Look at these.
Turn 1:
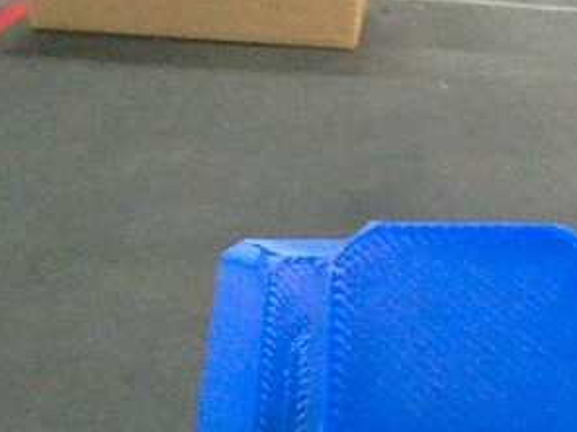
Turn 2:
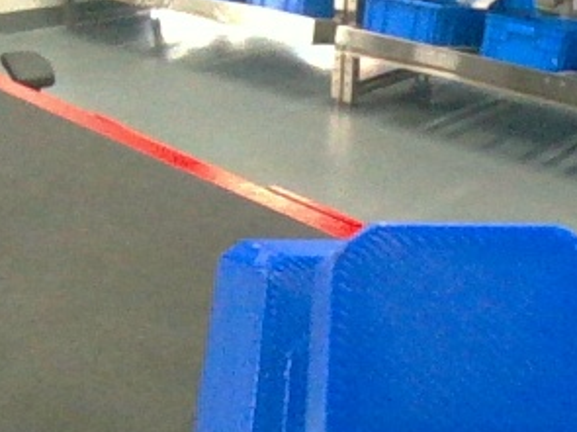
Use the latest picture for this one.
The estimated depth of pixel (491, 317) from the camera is 6.5 centimeters.
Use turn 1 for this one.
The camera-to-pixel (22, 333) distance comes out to 52.5 centimeters.
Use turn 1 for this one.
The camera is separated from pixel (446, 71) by 105.4 centimeters.
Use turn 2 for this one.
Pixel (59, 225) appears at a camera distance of 64.8 centimeters.
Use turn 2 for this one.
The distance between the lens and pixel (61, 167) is 76.0 centimeters.
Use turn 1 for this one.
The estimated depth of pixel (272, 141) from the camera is 82.8 centimeters.
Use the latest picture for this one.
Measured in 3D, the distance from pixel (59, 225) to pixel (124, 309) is 14.7 centimeters.
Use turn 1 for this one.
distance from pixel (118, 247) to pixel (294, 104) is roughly 36.4 centimeters
